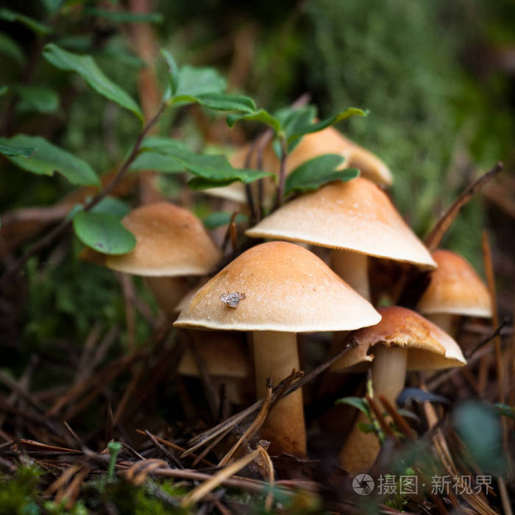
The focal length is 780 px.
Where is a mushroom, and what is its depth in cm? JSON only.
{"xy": [276, 319], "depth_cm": 15.0}
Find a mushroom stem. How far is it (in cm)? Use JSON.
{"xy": [387, 386], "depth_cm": 17.3}
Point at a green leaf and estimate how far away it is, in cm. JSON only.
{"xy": [90, 76], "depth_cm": 17.0}
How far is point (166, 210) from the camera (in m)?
0.187
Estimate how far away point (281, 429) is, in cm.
17.0
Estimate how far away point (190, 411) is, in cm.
19.1
